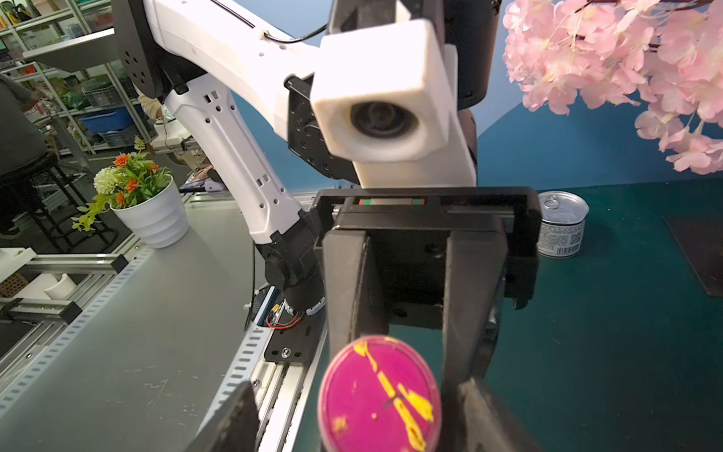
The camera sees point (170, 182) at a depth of 72.5cm.
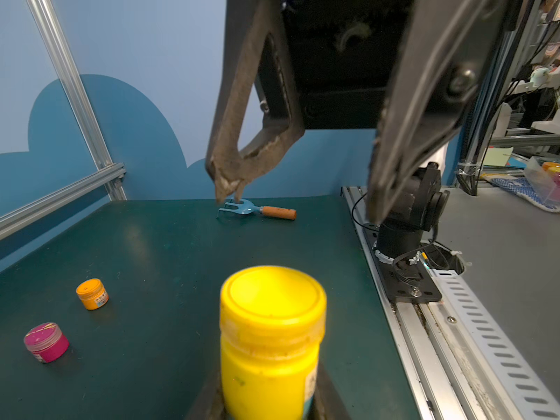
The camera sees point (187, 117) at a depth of 61.7cm.
